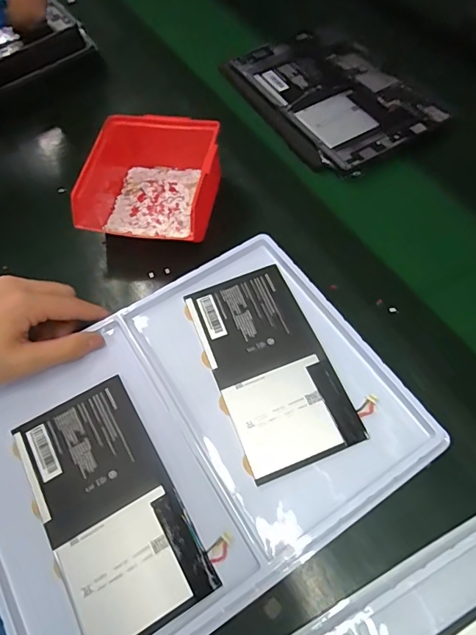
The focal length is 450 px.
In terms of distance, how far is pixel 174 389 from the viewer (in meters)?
0.364

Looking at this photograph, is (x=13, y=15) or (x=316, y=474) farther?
(x=13, y=15)

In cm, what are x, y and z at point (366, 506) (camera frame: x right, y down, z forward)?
(9.1, 13.3, 31.5)

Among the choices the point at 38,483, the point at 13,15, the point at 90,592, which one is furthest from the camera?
the point at 13,15

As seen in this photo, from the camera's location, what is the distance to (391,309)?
1.311 feet

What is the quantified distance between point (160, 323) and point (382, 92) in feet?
1.321

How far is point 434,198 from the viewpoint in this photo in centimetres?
52.6

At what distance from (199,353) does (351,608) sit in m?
0.212

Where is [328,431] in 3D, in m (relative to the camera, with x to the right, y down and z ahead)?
(0.069, 0.087, 0.341)

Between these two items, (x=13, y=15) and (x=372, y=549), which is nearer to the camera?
(x=372, y=549)

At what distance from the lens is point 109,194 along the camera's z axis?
0.486 metres

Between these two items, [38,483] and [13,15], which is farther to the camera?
[13,15]

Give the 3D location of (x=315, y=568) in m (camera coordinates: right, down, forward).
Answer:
(0.054, 0.174, 0.310)

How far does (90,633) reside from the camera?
0.288m

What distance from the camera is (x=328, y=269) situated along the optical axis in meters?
0.426

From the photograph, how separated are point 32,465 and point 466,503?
12.66 inches

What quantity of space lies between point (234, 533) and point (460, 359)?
23.1 centimetres

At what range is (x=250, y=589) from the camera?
29.1 cm

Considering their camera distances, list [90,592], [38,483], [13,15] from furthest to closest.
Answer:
[13,15]
[38,483]
[90,592]

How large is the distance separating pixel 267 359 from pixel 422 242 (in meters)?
0.282

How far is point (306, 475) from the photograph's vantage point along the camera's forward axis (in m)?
0.329

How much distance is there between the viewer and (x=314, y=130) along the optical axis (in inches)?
20.56

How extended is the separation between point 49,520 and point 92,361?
12.4 centimetres
